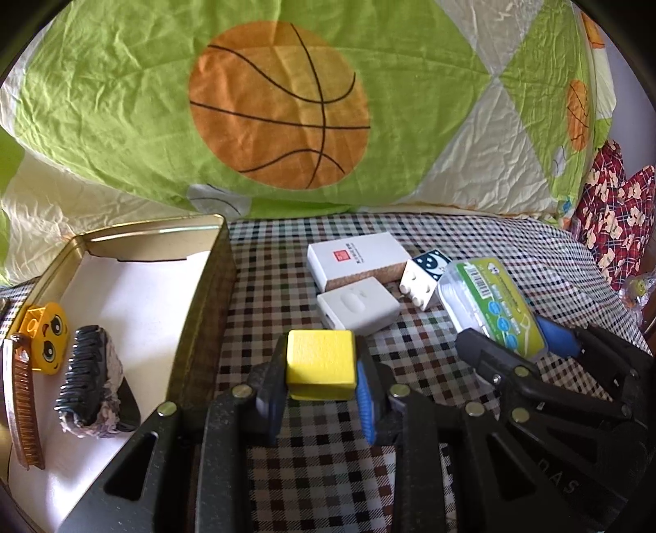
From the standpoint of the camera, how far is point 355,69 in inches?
5.98

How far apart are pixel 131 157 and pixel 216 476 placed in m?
0.237

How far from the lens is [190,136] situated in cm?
15.7

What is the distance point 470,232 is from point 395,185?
0.418ft

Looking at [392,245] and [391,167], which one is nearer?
[392,245]

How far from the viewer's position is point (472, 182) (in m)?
0.264

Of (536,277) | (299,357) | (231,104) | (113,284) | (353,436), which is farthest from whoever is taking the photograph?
(536,277)

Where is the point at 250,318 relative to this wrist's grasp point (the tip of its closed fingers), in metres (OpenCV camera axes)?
(-0.051, -0.007, 0.045)

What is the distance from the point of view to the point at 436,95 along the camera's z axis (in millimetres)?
177

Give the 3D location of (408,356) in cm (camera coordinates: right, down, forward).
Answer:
(5.9, 5.1, 15.7)

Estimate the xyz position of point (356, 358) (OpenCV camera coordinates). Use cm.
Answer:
(1.5, 3.2, 10.0)

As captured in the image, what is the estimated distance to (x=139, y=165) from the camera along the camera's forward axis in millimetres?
163

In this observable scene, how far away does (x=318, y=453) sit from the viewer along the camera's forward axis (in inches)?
4.33

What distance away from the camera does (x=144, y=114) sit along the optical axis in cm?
12.9

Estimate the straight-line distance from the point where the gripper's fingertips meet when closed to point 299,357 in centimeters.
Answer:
3.4

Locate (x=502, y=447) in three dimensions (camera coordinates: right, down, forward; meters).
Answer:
(0.054, 0.050, 0.047)

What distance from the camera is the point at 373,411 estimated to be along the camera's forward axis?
71 mm

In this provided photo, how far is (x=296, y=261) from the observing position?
22.1 cm

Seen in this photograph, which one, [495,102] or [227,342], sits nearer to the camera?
[227,342]

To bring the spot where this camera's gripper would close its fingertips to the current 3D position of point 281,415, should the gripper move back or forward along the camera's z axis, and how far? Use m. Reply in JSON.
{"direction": "back", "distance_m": 0.050}

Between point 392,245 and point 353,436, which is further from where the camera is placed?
point 392,245

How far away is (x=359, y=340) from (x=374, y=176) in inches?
7.09

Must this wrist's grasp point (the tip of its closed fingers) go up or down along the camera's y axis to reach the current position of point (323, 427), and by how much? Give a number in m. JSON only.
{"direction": "down", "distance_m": 0.047}

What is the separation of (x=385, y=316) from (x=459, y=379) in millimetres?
70

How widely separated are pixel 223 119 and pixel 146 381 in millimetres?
197

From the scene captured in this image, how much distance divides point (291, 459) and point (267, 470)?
0.046 feet

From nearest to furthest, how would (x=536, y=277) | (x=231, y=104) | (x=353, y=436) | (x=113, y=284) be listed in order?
(x=353, y=436)
(x=231, y=104)
(x=113, y=284)
(x=536, y=277)
